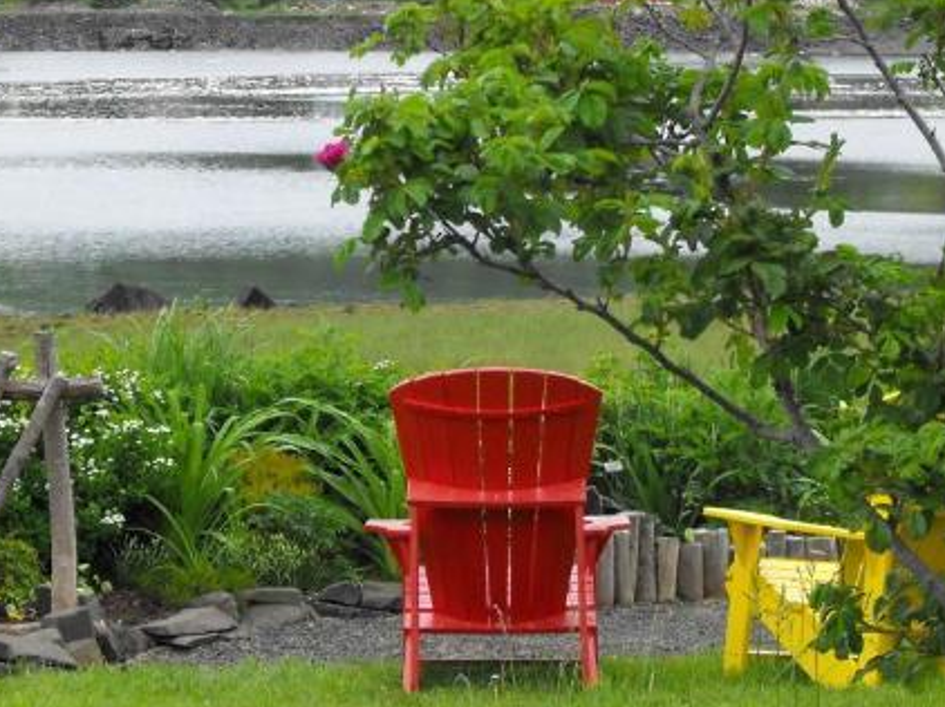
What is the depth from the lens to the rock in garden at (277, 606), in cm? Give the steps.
Opposite edges: (238, 618), (314, 611)
Real size across the view ≈ 29.8 cm
Size in the image = √((314 - 238)² + (618 - 611)²) = 76 px
Focal length ≈ 2650 px
Distance = focal length · real size / size in the image = 2650 · 29.8 / 76 = 1039.1 cm
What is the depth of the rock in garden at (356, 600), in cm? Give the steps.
Opposite edges: (311, 599), (401, 596)
Real size across the view ≈ 35.8 cm
Size in the image = √((401 - 311)² + (599 - 596)²) = 90 px
Distance = focal length · real size / size in the image = 2650 · 35.8 / 90 = 1054.1 cm
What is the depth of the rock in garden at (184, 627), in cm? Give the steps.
Opposite edges: (148, 640), (233, 614)
Real size across the view ≈ 33.7 cm
Size in the image = √((233 - 148)² + (640 - 614)²) = 89 px
Distance = focal length · real size / size in the image = 2650 · 33.7 / 89 = 1003.4 cm
